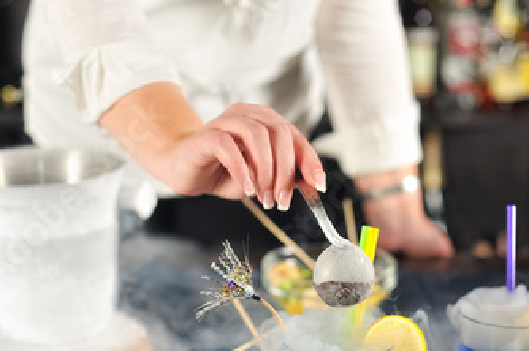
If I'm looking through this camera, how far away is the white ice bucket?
I'd estimate 47.1 inches.
